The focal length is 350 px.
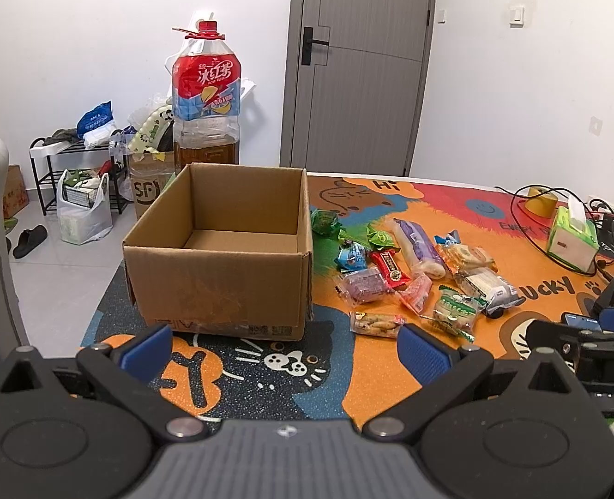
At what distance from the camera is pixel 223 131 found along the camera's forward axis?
1.680ft

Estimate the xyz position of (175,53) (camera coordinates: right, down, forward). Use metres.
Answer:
(-0.720, -1.100, 1.594)

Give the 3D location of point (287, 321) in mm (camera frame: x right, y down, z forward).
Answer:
(-16, 61, 288)

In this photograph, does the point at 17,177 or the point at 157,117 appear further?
the point at 17,177

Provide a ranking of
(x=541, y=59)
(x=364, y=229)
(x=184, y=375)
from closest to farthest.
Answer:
1. (x=184, y=375)
2. (x=364, y=229)
3. (x=541, y=59)

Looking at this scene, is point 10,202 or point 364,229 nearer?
point 364,229

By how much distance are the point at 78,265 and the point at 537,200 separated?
72.23 inches

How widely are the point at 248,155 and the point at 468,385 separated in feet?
6.769

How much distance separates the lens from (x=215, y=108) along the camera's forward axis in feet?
1.587

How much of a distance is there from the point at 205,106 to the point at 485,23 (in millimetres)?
1502

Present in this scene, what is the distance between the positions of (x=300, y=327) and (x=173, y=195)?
20.3cm

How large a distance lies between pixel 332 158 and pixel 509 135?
44.59 inches

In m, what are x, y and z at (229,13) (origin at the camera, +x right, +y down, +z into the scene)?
(-0.406, -1.294, 1.525)

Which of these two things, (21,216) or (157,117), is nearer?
(157,117)

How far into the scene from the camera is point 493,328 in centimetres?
34.7

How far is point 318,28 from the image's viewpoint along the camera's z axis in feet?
5.389

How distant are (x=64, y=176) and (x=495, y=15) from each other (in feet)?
7.567

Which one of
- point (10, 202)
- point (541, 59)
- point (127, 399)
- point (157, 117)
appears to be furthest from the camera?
point (10, 202)

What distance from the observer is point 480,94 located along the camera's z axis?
1.360 meters

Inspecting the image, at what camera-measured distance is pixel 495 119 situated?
1.283m

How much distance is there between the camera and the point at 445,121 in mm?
1696

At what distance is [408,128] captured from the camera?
203.5cm

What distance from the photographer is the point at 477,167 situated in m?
1.464
